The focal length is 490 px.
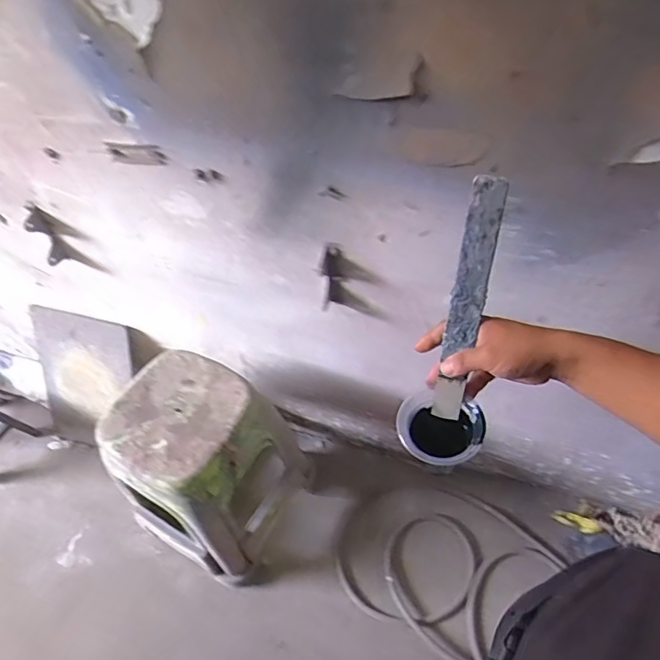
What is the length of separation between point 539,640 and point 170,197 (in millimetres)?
879

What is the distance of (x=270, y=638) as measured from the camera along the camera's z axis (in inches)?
49.46

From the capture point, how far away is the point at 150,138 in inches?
32.95

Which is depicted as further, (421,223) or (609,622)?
(421,223)

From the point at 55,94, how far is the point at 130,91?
0.151 m

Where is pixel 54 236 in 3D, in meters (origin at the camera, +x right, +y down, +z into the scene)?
(-0.637, -0.216, 1.143)

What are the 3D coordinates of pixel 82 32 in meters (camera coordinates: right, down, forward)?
(-0.359, -0.431, 0.715)

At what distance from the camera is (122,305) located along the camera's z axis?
1.310m

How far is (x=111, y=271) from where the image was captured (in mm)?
1204

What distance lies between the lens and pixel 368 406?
1.371 metres

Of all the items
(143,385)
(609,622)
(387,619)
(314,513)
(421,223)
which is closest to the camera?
(609,622)

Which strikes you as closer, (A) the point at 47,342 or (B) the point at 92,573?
(B) the point at 92,573

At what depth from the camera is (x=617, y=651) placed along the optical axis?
0.969 feet

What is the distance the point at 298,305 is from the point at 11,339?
1.245m

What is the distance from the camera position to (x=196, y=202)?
3.041 feet

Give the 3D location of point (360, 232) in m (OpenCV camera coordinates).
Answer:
(0.055, -0.173, 0.876)

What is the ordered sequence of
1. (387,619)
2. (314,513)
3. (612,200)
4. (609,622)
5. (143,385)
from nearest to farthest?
(609,622)
(612,200)
(143,385)
(387,619)
(314,513)

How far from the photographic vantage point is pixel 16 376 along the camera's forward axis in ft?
5.981

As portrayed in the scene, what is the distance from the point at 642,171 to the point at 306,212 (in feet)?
1.656

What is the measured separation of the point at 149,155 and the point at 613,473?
1.349 metres

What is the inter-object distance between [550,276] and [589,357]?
0.397 metres

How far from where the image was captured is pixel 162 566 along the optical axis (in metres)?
1.361
